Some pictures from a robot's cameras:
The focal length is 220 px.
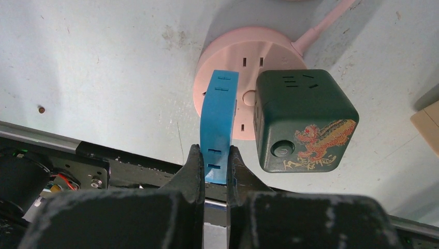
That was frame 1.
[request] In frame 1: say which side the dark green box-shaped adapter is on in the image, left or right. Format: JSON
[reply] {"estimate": "right"}
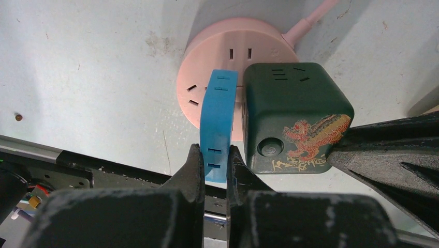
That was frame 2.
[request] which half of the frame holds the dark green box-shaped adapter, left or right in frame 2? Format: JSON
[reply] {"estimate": "right"}
